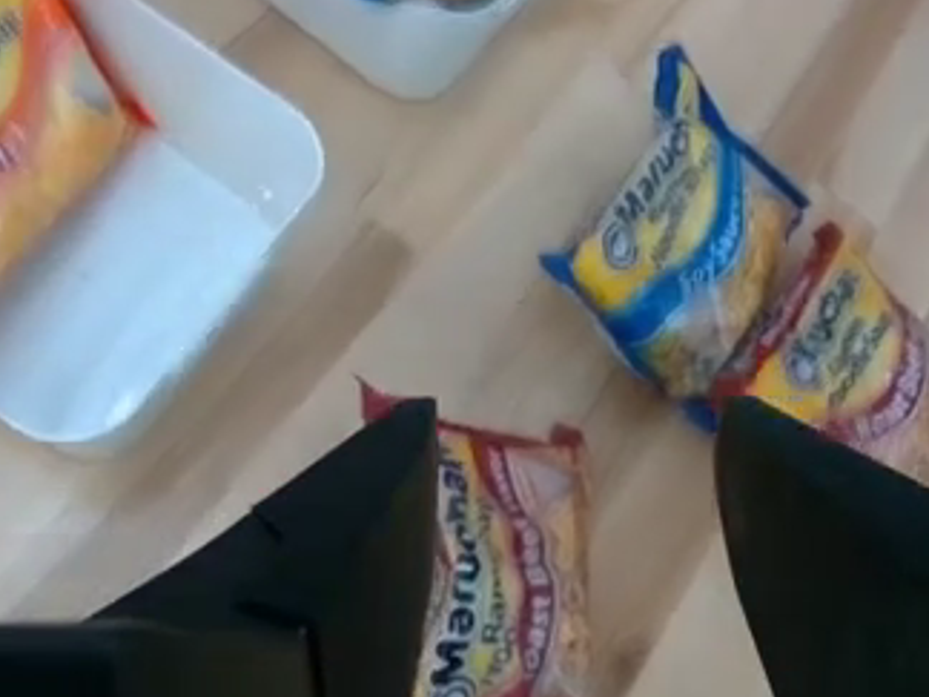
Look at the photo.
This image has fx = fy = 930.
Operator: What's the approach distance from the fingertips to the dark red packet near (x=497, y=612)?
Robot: Still 0.155 m.
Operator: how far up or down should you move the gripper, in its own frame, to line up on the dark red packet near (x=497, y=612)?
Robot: Shift 0.154 m down.
